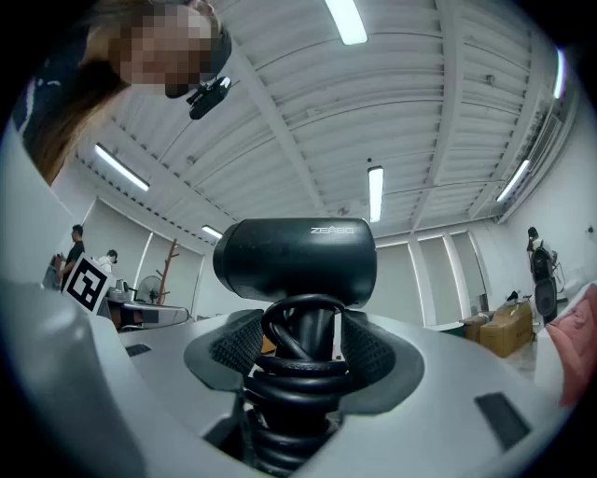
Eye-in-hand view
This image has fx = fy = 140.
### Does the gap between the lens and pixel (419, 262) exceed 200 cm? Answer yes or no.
yes

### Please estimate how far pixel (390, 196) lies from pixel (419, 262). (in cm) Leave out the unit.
206

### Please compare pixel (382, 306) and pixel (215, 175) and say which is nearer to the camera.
pixel (215, 175)

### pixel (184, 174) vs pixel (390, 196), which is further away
pixel (390, 196)

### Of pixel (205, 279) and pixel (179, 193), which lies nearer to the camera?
pixel (179, 193)

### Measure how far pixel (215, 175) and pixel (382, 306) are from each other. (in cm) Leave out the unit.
470

